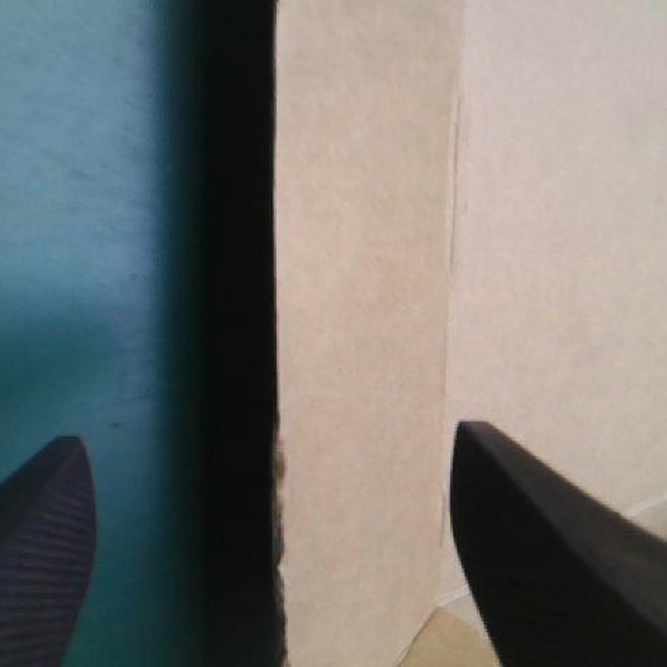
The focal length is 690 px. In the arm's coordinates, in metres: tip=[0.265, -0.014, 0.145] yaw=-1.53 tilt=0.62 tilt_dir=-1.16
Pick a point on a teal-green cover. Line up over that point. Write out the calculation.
Teal-green cover: at (11, 243)
Going straight down, the gripper lands at: (112, 388)
Offset right in the image ≈ -0.021 m
Offset up in the image ≈ 0.039 m
Image right, in the arm's axes = (cos(yaw), sin(yaw)) = (cos(-1.53), sin(-1.53)) = (0.041, -0.999)
Image up, in the arm's axes = (-sin(yaw), cos(yaw)) = (0.999, 0.041)
Move = offset right × image right + offset up × image up = -0.021 × (0.041, -0.999) + 0.039 × (0.999, 0.041) = (0.038, 0.023) m
Target = tip + move = (0.265, -0.014) + (0.038, 0.023) = (0.303, 0.009) m
Distance to move = √(0.038² + 0.023²) = 0.044 m
Already lined up (within 0.02 m)? 0.044 ≥ 0.02, so no
